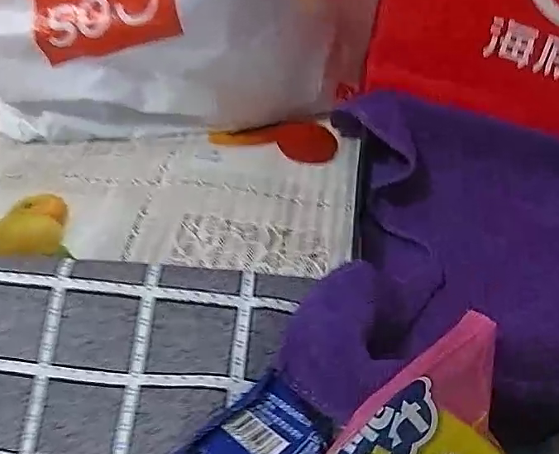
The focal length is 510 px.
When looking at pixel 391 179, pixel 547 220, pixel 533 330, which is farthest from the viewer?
pixel 547 220

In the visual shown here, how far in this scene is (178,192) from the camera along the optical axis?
28.4cm

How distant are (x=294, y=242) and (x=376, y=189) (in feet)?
0.162

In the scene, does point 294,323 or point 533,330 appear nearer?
point 294,323

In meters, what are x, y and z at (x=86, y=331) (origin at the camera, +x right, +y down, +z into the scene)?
(-0.084, 0.040, 0.205)

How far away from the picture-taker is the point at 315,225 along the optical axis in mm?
272

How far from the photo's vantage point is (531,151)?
0.307 meters

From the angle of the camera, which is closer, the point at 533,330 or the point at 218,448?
the point at 218,448

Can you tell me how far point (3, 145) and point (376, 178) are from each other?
25.5 centimetres

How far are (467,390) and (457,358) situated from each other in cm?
1.1

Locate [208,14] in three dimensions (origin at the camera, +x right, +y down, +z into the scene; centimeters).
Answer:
(-4.2, -11.5, 25.6)

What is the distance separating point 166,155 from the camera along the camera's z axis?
0.308 metres

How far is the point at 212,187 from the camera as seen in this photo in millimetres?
288

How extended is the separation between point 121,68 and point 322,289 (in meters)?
0.186

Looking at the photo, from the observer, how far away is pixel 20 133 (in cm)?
31.8

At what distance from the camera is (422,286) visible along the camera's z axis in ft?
0.755

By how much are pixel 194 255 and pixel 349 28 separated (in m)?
0.235

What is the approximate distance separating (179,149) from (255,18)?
9.2 cm

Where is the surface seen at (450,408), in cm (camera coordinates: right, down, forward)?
(4.5, 4.8, 12.3)

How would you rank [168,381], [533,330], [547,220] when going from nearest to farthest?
[168,381] → [533,330] → [547,220]

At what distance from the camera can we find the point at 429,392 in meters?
0.122

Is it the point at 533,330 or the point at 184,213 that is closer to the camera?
the point at 533,330

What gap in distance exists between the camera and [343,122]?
1.038 feet
